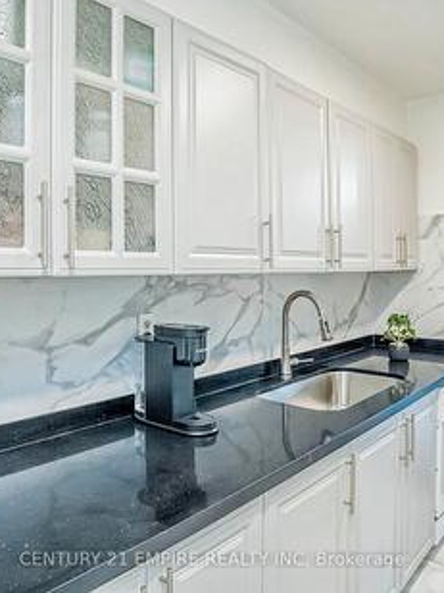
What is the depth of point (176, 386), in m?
1.54
